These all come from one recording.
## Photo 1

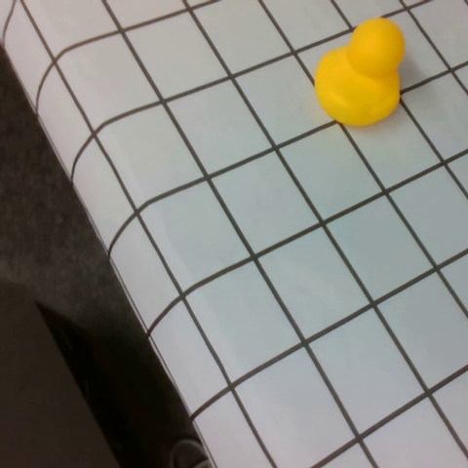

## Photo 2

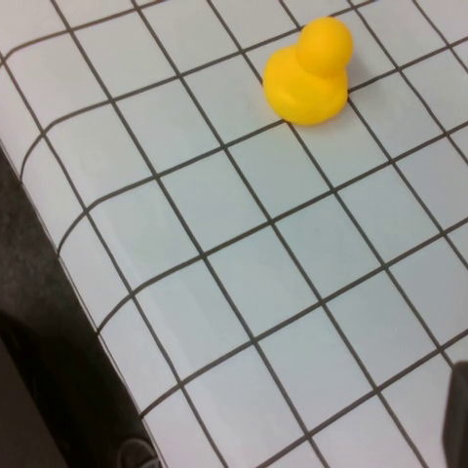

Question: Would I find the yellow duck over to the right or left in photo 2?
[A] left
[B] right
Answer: B

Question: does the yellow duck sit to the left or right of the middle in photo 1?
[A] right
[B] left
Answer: A

